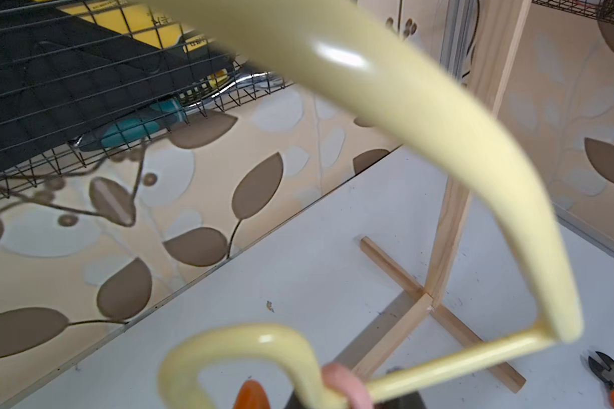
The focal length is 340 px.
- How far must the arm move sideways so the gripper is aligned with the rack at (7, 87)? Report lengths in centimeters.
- From here, 16.4 cm to the left.
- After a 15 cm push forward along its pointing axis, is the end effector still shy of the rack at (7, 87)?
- nope
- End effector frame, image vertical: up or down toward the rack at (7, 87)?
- Nudge it up.
